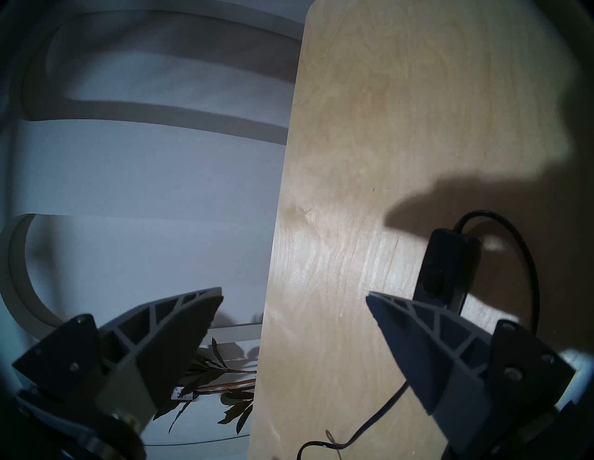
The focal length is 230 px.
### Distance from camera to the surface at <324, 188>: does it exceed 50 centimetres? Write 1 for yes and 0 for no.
0

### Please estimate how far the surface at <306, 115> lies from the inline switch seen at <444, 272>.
From the surface at <306, 115> to the inline switch seen at <444, 272> it is 27.5 centimetres.

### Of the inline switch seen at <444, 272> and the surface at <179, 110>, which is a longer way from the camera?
Of the two, the inline switch seen at <444, 272> and the surface at <179, 110>, the farther is the surface at <179, 110>.

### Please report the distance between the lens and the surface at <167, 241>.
Measured from the camera, the surface at <167, 241> is 134.7 centimetres away.

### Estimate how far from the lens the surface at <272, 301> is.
The range from the camera to the surface at <272, 301> is 40.2 centimetres.

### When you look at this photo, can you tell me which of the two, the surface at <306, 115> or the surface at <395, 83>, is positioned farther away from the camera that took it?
For the surface at <306, 115> versus the surface at <395, 83>, the deeper object is the surface at <306, 115>.

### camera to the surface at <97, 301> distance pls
The surface at <97, 301> is at a depth of 124.3 centimetres.

